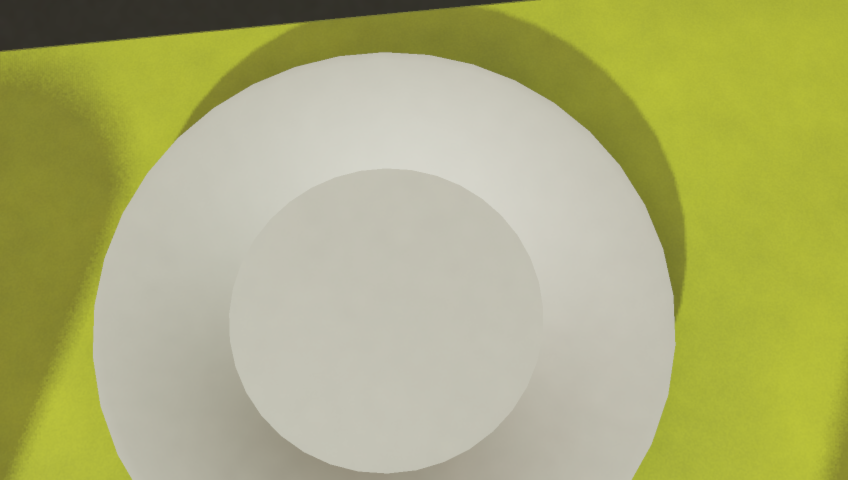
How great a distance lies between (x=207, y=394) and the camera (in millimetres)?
244

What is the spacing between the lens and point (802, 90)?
0.953 feet

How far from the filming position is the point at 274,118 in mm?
271

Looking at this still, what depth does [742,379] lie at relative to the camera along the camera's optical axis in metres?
0.255

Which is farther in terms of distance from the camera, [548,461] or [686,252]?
[686,252]

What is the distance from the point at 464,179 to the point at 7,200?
0.152 m

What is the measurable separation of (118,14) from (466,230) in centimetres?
48.6

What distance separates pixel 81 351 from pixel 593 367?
0.515 ft

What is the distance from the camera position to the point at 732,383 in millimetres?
254

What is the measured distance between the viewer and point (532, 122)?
27.0 cm

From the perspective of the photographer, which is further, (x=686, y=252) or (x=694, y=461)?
(x=686, y=252)

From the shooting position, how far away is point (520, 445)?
24.0cm

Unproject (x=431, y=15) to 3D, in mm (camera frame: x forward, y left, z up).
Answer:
(300, -3, 82)

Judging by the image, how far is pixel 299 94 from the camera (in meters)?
0.273

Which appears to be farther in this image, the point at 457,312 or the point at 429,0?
the point at 429,0

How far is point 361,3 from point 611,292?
1.564 ft

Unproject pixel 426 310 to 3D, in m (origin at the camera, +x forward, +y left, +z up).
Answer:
(0.258, -0.001, -0.022)

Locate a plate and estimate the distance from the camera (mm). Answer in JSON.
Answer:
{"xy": [384, 288], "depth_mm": 260}
